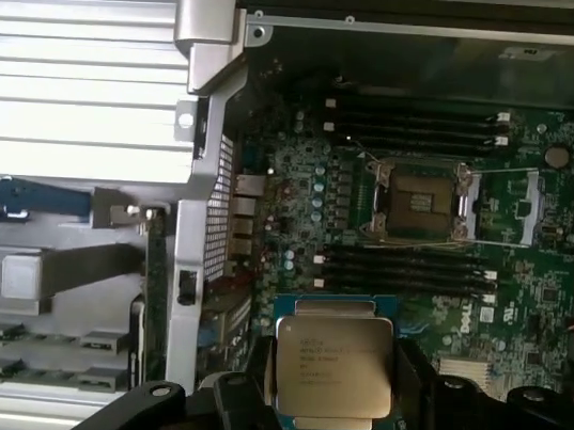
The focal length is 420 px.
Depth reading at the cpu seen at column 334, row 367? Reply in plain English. The distance from the camera to the cpu seen at column 334, row 367 is 134 millimeters.
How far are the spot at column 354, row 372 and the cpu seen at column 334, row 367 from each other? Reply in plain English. Measured point to point, the spot at column 354, row 372 and the cpu seen at column 334, row 367 are 7 millimeters apart.
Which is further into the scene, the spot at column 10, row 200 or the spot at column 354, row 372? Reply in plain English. Of the spot at column 10, row 200 and the spot at column 354, row 372, the camera is farther from the spot at column 10, row 200.
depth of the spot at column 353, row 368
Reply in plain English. The range from the camera to the spot at column 353, row 368 is 134 millimeters.
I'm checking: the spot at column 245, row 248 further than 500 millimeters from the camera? No
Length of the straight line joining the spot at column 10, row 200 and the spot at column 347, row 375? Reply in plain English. Measured in 3D, the distance from the spot at column 10, row 200 to the spot at column 347, row 375 is 260 millimeters.
